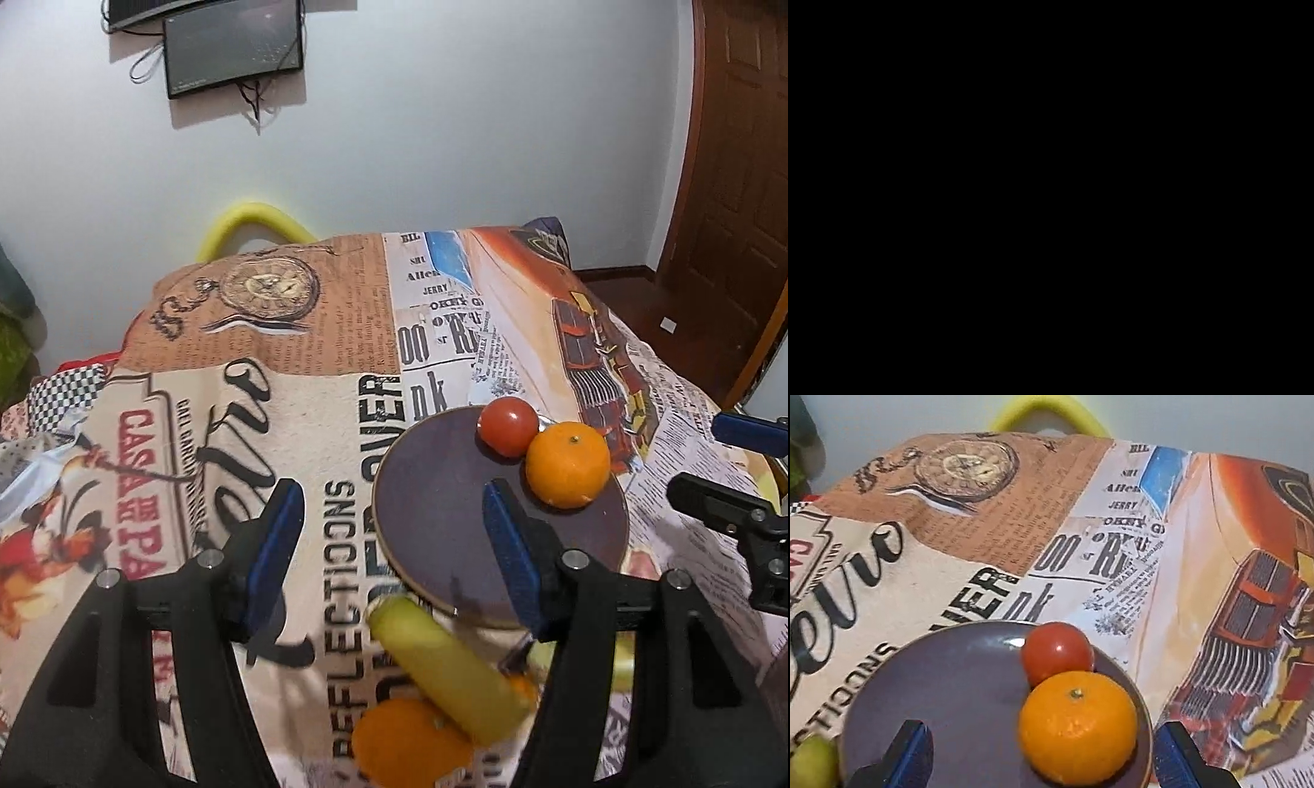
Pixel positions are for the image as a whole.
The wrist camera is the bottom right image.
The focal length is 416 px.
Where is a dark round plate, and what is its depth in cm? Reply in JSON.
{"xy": [952, 707], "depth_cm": 27.2}
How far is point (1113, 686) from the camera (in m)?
0.224
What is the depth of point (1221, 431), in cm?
105.6
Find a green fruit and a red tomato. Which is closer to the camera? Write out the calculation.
Green fruit: at (805, 778), depth ≈ 19.9 cm
Red tomato: at (1056, 652), depth ≈ 25.8 cm
Compare the depths: 19.9 < 25.8
Closer to the camera: green fruit
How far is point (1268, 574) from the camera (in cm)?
33.4
